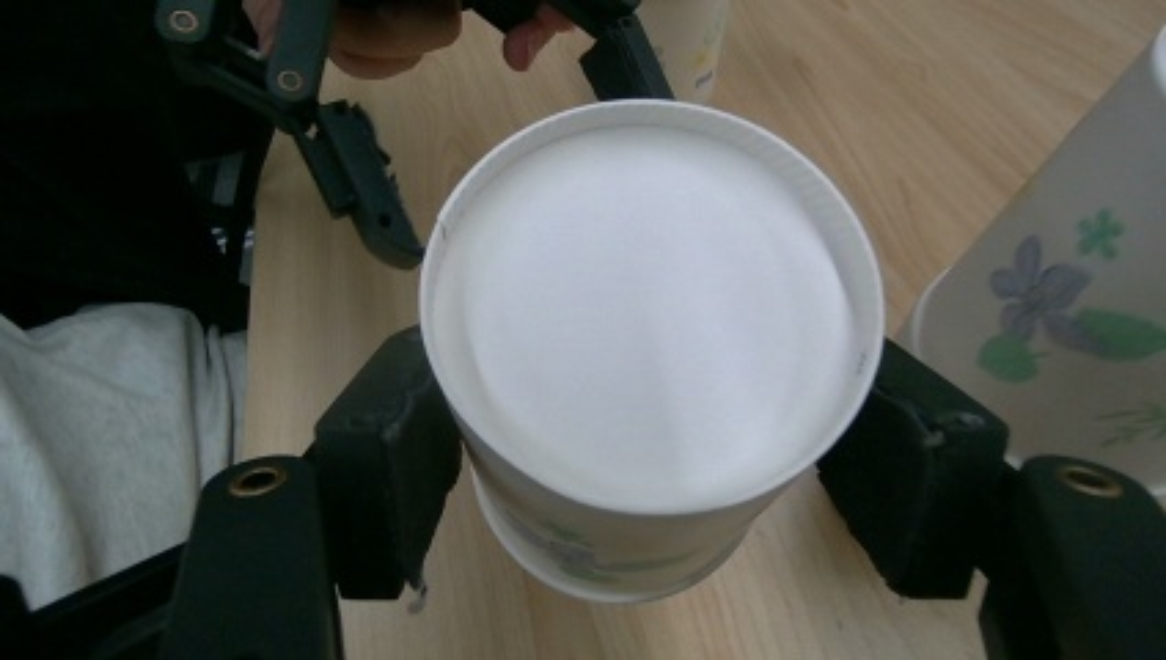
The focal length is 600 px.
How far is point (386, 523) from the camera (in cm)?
7.0
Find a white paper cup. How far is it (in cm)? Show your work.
Location: (653, 290)
Edge pixels: (473, 170), (786, 483)
Span in the image = √((786 - 473)² + (483 - 170)²) = 443 px
Actual span ≈ 5.7 cm
Depth = focal length · actual span / span in the image = 600 · 5.7 / 443 = 7.7 cm
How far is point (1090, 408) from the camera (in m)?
0.118
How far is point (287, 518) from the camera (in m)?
0.062
